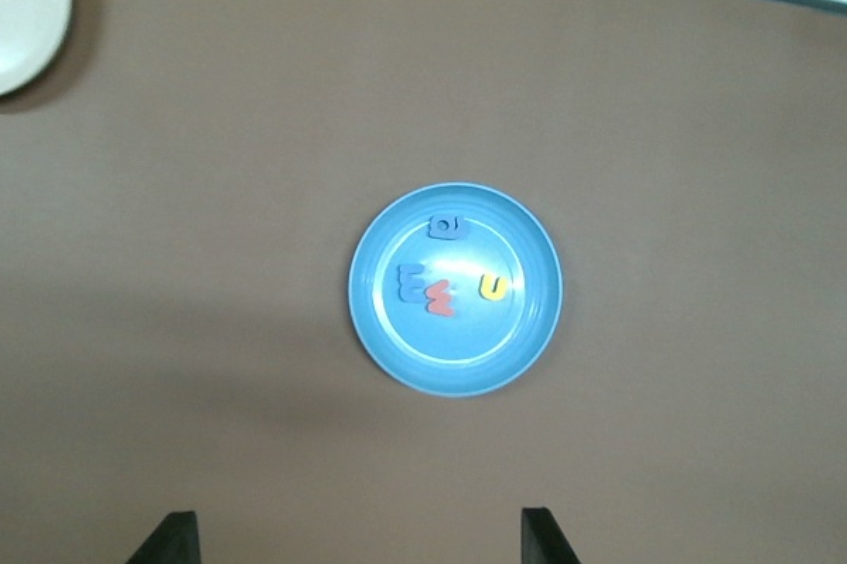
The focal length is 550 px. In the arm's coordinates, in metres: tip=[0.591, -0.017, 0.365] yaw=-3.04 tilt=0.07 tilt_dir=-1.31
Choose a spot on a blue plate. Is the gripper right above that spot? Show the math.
Blue plate: at (456, 269)
Where the gripper would land: (386, 364)
Error right in the picture ≈ 0.066 m
Error up in the picture ≈ 0.088 m
Picture right, in the arm's axes = (cos(yaw), sin(yaw)) = (cos(-3.04), sin(-3.04)) = (-0.995, -0.101)
Picture up, in the arm's axes = (-sin(yaw), cos(yaw)) = (0.101, -0.995)
Move = error right × picture right + error up × picture up = 0.066 × (-0.995, -0.101) + 0.088 × (0.101, -0.995) = (-0.057, -0.094) m
Target = tip + move = (0.591, -0.017) + (-0.057, -0.094) = (0.534, -0.111) m
Distance to move = √((-0.057)² + (-0.094)²) = 0.110 m
Lined up (within 0.02 m)? 0.110 ≥ 0.02, so no
